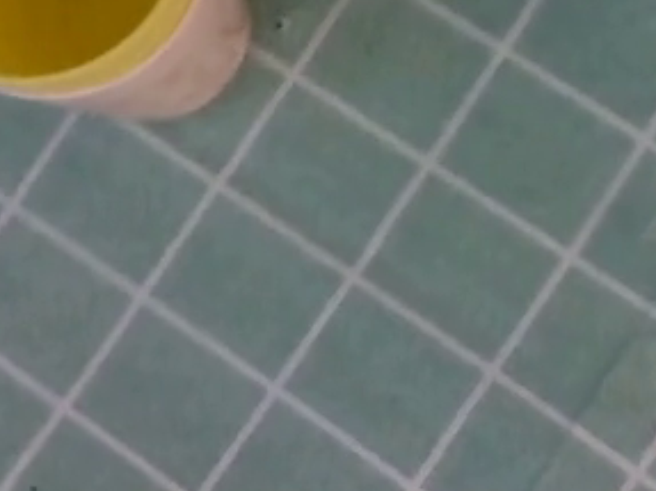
camera depth of point [213, 387]	0.401 meters
sensor-to-point [586, 151] distance	0.392 meters
estimated depth of point [570, 430]	0.385 meters
estimated depth of point [254, 318]	0.401 meters
direct distance point [254, 318]–point [570, 430]	0.095 meters
depth at point [14, 51]	0.363 meters
point [14, 131] depth from viewpoint	0.417 meters
point [579, 49] depth estimate	0.395 meters
